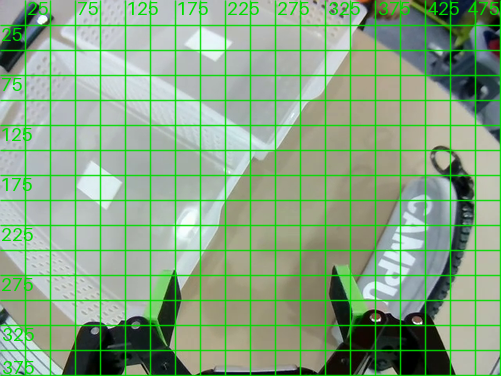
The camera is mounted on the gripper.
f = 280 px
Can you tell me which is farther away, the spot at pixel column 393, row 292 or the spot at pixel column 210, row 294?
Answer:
the spot at pixel column 210, row 294
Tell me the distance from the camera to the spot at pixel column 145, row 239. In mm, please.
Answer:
approx. 279 mm
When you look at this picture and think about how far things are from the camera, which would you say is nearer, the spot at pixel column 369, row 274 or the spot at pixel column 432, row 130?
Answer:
the spot at pixel column 369, row 274
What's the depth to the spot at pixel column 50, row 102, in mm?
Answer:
approx. 290 mm
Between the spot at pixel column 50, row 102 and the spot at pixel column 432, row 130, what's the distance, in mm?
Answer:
approx. 500 mm
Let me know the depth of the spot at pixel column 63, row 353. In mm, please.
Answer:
approx. 253 mm
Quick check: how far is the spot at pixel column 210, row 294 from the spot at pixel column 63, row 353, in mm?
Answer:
approx. 214 mm
